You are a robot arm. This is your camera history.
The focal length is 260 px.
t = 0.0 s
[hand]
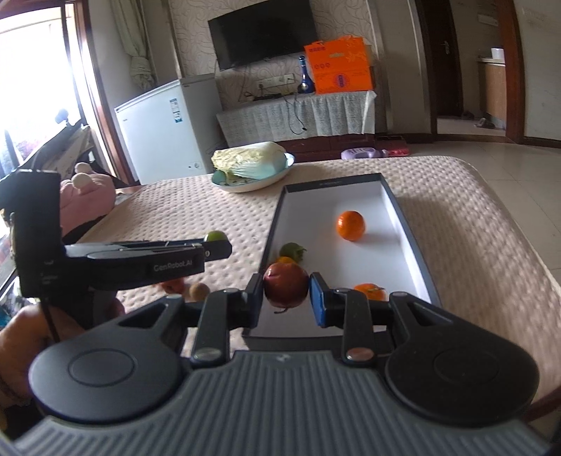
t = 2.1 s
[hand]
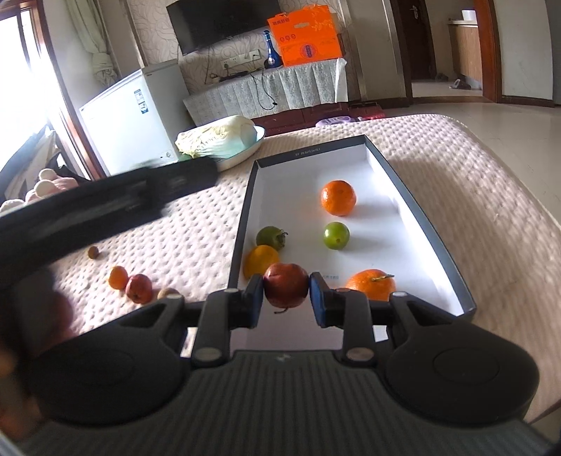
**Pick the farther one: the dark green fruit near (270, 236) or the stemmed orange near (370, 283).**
the dark green fruit

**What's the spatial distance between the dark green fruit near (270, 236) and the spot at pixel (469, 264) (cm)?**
approximately 20.1 cm

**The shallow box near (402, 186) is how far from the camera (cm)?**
approximately 24.5 cm

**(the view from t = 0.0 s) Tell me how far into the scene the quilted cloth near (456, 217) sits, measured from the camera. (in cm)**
approximately 33.7 cm

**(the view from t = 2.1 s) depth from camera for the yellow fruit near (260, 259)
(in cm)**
approximately 23.5 cm

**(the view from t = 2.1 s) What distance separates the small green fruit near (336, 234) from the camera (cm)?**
approximately 24.3 cm

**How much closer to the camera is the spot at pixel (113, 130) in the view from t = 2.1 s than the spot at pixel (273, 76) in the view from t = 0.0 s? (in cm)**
33.5 cm

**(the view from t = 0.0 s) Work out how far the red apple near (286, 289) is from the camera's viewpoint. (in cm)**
approximately 12.3 cm

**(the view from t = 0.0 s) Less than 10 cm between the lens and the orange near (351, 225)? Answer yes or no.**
no

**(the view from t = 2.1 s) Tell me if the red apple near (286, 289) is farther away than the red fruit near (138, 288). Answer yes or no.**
no

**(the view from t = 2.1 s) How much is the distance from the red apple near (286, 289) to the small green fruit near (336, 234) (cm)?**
approximately 13.3 cm

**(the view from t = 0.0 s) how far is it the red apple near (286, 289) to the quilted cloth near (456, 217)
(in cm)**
approximately 34.0 cm

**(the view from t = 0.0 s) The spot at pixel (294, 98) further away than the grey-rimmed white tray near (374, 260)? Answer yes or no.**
yes

